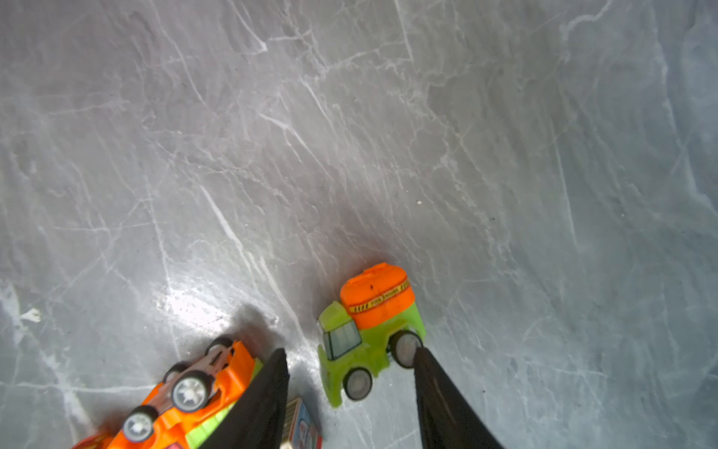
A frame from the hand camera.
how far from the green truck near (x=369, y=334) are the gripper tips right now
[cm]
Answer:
The distance separating the green truck near (x=369, y=334) from the fingertips is 1.1 cm.
